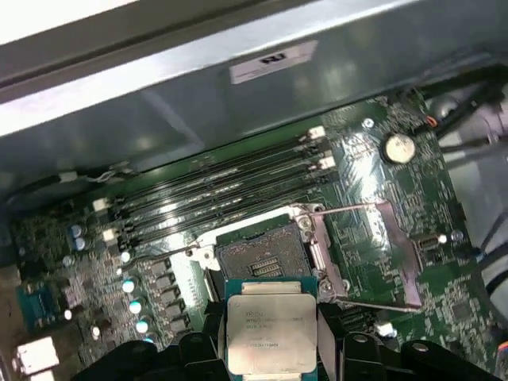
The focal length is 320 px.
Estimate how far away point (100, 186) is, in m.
0.218
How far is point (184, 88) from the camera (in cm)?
10.4
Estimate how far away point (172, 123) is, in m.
0.139
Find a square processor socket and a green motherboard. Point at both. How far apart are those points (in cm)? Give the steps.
Square processor socket: pixel (274, 254), depth ≈ 21.9 cm
Green motherboard: pixel (152, 214), depth ≈ 22.0 cm
Gap in the image plane ≈ 8.9 cm
Depth gap = 22.0 - 21.9 = 0.1 cm
Distance = √(gap in the image plane² + depth gap²) = √(8.9² + 0.1²) = 8.9 cm
